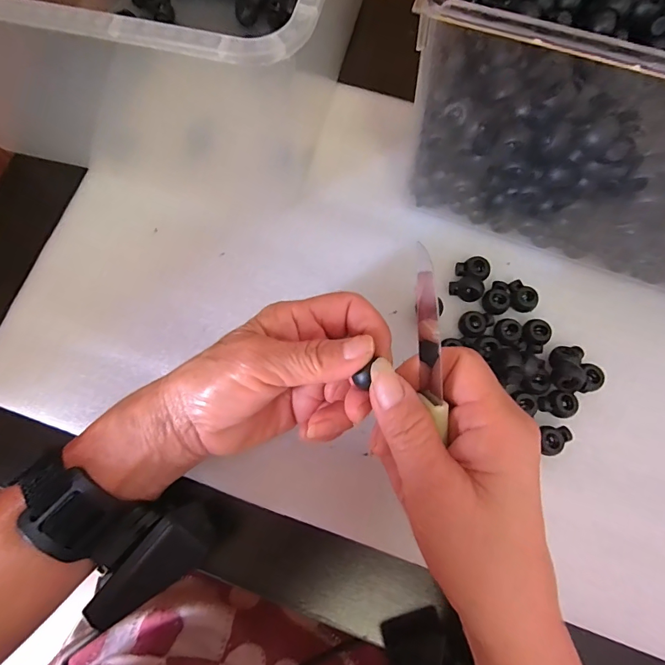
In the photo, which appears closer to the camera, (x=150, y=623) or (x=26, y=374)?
(x=26, y=374)

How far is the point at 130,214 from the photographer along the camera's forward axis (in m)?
0.347

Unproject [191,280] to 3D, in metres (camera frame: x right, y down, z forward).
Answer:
(-0.113, -0.042, 0.320)

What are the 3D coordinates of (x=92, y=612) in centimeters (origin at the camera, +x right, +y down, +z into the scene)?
(-13.6, 15.9, 22.6)

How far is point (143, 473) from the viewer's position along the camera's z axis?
224mm

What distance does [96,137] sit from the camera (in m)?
0.383

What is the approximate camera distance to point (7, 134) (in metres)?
0.397

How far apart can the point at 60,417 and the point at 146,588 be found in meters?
0.145

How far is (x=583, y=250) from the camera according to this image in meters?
0.293

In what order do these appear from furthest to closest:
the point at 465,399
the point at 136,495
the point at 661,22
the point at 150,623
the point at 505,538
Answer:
the point at 150,623 > the point at 661,22 > the point at 136,495 > the point at 465,399 > the point at 505,538

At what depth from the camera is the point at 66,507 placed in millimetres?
204

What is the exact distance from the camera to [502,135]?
0.228 meters

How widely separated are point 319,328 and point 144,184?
0.803 ft

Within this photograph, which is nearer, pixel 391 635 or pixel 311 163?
pixel 391 635

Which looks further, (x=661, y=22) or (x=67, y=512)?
(x=661, y=22)

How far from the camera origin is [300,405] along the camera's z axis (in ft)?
0.824

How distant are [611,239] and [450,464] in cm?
20.5

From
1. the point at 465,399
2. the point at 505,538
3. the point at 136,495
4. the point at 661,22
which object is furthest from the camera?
the point at 661,22

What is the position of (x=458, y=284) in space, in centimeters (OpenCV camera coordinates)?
(9.2, -3.5, 29.0)

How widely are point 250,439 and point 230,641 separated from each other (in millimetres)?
205

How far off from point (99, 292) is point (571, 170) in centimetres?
35.1

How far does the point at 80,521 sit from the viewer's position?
20.5 cm

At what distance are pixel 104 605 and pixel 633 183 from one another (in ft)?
1.250
